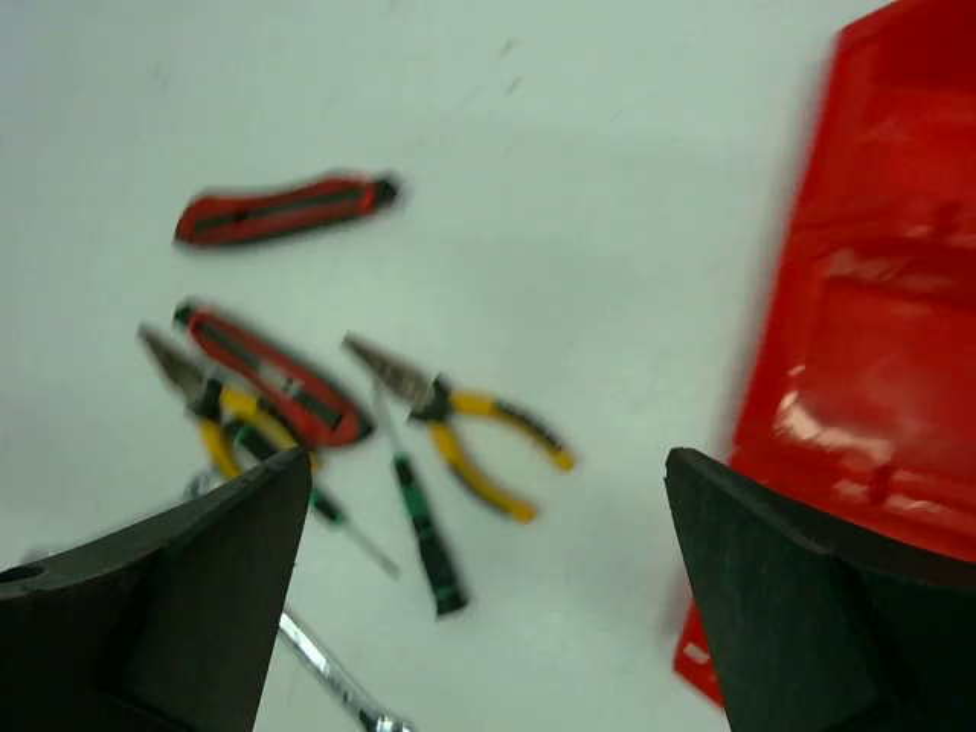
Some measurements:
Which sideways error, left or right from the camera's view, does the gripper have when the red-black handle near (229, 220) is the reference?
Right
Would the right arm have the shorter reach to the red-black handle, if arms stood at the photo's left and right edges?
No
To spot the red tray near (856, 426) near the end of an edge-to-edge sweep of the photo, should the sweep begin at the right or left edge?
Left
